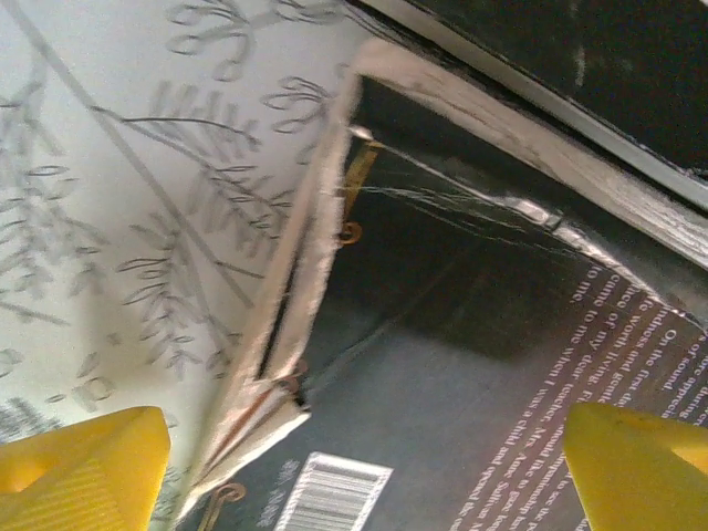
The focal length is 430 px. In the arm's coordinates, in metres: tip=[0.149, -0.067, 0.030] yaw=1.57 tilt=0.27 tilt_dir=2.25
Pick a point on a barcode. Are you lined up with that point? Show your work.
Barcode: at (332, 492)
Where the gripper would land: (355, 393)
Offset right in the image ≈ -0.006 m
Offset up in the image ≈ -0.030 m
Image right, in the arm's axes = (cos(yaw), sin(yaw)) = (cos(1.57), sin(1.57)) = (0.001, 1.000)
Image up, in the arm's axes = (-sin(yaw), cos(yaw)) = (-1.000, 0.001)
Move = offset right × image right + offset up × image up = -0.006 × (0.001, 1.000) + (-0.030) × (-1.000, 0.001) = (0.030, -0.006) m
Target = tip + move = (0.149, -0.067) + (0.030, -0.006) = (0.179, -0.073) m
Length of the move = √(0.030² + (-0.006)²) = 0.031 m
Lined up (within 0.02 m)? 0.031 ≥ 0.02, so no
